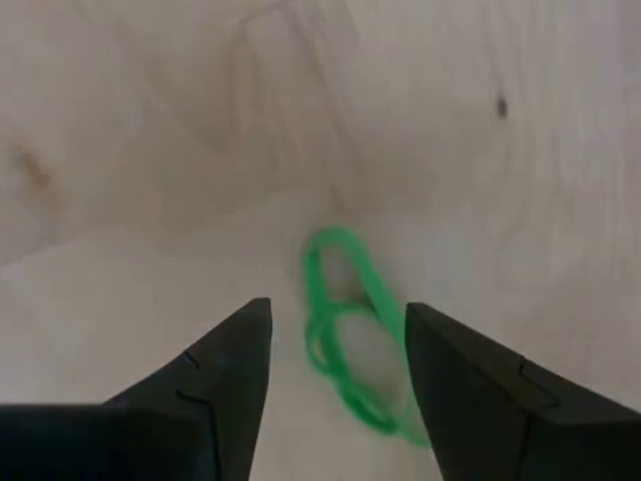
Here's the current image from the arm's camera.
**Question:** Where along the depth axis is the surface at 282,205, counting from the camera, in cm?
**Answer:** ~12.5 centimeters

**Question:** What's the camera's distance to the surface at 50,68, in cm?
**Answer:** ~10.5 centimeters

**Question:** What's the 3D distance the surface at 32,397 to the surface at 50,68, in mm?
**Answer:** ~105 millimeters

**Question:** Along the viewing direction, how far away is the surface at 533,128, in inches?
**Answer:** ~5.0 inches

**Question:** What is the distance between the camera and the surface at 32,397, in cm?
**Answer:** ~13.9 centimeters

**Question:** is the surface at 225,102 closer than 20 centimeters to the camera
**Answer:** yes

